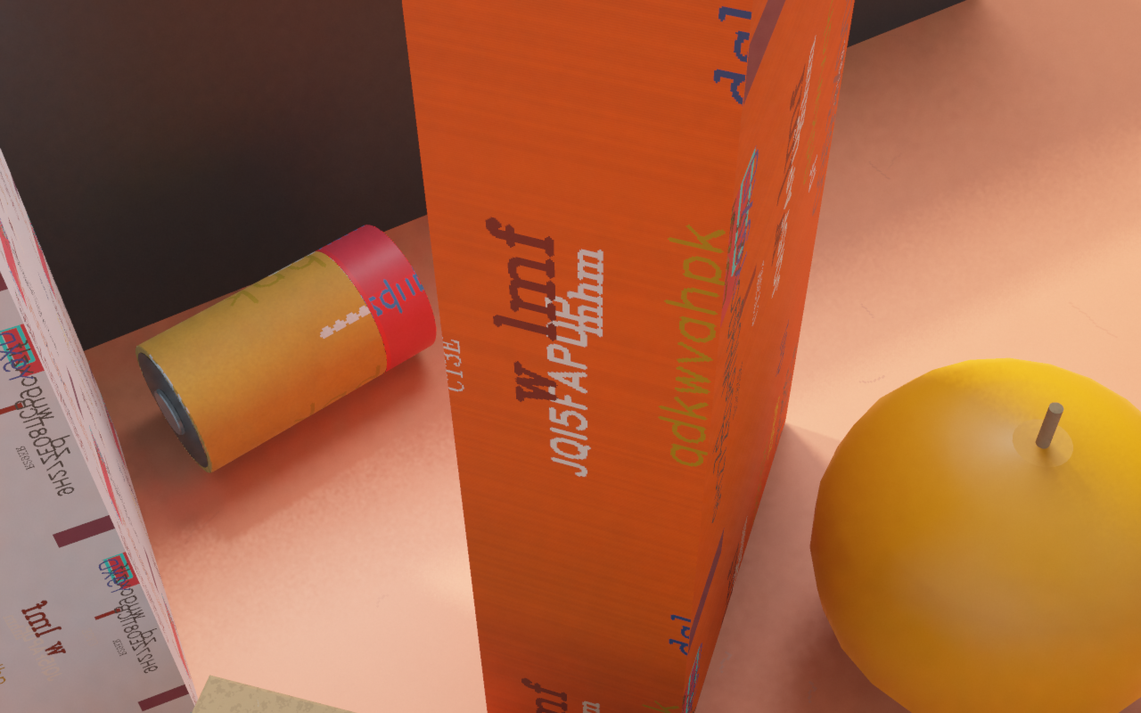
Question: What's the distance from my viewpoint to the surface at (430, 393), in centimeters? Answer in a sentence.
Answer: The surface at (430, 393) sits about 36.2 cm away.

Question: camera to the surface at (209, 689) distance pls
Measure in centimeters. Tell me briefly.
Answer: 25.3 cm from the camera.

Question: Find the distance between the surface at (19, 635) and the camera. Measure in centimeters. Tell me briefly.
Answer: Looks like 25.2 cm.

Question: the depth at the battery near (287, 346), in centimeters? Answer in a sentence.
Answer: The battery near (287, 346) sits about 33.3 cm away.

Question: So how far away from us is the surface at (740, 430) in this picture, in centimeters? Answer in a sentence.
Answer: I'd say 25.3 cm.

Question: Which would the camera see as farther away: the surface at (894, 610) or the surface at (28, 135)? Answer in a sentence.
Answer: The surface at (28, 135) is the more distant one.

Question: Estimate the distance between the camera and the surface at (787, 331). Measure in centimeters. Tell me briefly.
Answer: Somewhere near 29.6 cm.

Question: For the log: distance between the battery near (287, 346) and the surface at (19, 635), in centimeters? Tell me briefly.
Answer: Best guess: 9.9 cm.

